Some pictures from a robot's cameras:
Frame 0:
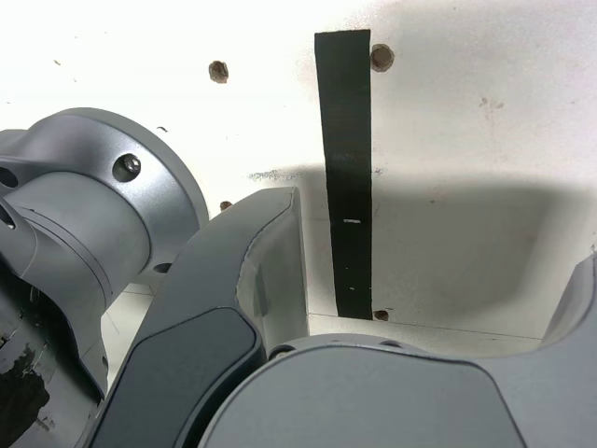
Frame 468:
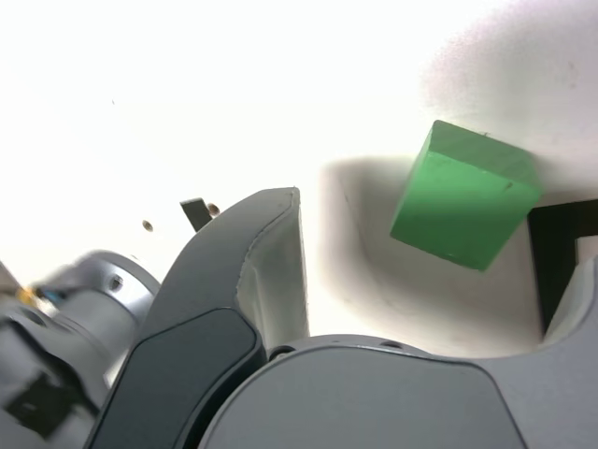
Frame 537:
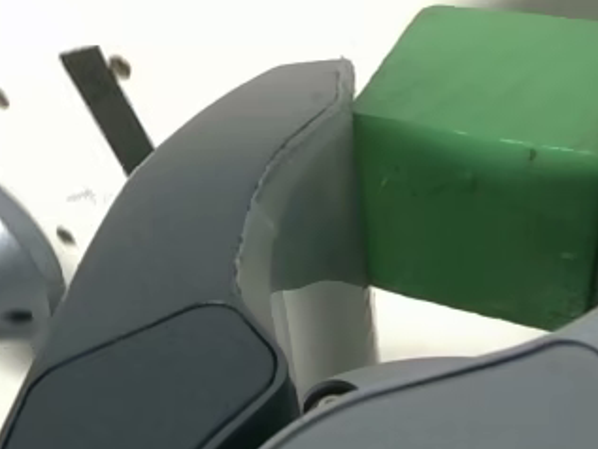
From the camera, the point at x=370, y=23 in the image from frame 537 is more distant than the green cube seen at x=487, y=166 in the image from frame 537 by 9.8 cm.
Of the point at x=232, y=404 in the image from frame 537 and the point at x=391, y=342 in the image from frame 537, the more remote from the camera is the point at x=391, y=342 in the image from frame 537.
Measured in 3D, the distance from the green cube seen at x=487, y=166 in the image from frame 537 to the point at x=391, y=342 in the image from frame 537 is 18.6 cm.
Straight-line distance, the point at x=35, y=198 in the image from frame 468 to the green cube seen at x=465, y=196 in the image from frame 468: 32.1 cm.
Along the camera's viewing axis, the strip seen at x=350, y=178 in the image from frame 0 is 16.1 cm out.
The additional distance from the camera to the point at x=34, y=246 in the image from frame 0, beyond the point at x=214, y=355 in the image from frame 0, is 5.7 cm.
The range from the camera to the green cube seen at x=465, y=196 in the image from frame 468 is 13.0 cm.
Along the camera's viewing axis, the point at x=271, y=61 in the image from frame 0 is 13.9 cm out.
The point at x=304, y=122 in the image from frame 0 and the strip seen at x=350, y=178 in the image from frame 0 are 3.1 cm apart.
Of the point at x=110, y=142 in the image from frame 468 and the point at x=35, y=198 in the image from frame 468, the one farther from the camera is the point at x=35, y=198 in the image from frame 468.
